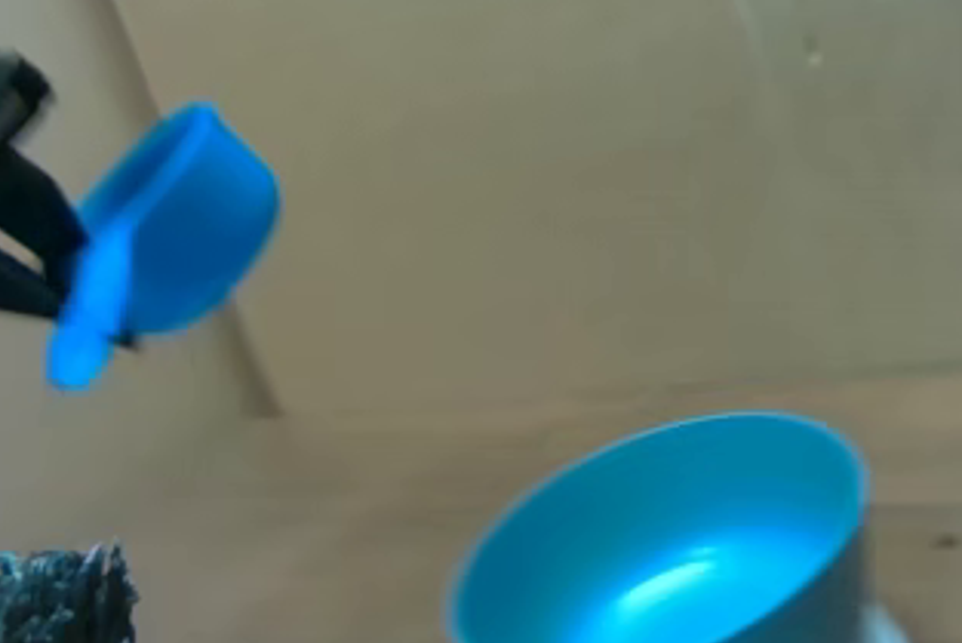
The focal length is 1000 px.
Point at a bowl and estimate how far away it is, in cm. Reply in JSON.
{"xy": [662, 583], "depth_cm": 44.6}
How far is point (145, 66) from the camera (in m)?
0.98
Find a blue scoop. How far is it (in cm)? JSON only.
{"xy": [182, 210], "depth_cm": 34.8}
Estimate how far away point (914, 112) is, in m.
0.61
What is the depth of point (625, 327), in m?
0.78
